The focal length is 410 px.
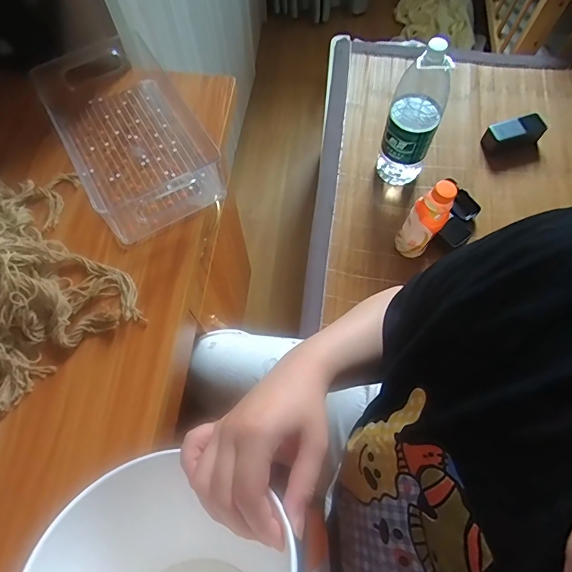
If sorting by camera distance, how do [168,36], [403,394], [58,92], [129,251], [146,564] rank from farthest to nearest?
[168,36], [58,92], [129,251], [146,564], [403,394]

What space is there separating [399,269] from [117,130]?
1.955 feet

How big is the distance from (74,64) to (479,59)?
94.0 cm

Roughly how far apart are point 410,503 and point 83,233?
1.520ft

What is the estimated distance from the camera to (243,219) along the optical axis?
1.370 m

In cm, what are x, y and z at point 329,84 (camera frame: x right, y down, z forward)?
(11.2, -51.4, 104.2)

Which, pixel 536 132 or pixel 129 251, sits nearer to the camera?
pixel 129 251

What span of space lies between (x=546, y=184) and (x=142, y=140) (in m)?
0.879

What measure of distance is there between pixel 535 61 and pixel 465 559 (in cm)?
116.8

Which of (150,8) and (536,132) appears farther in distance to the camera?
(536,132)

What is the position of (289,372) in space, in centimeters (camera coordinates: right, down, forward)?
(0.3, 7.1, 33.4)

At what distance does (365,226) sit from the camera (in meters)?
0.911

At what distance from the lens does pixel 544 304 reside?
231 millimetres

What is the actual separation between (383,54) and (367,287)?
0.655 metres

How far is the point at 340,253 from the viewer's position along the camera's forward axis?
876mm

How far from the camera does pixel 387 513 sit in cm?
30.2

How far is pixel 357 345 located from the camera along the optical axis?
38.5 centimetres

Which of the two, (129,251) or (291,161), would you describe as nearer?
(129,251)

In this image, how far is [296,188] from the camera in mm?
1400

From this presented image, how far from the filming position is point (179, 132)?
56.7 centimetres

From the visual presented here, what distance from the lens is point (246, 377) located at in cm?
63.5

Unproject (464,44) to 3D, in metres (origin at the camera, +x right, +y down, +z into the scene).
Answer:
(0.710, -0.960, 1.625)

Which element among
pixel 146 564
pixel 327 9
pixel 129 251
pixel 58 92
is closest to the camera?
pixel 146 564
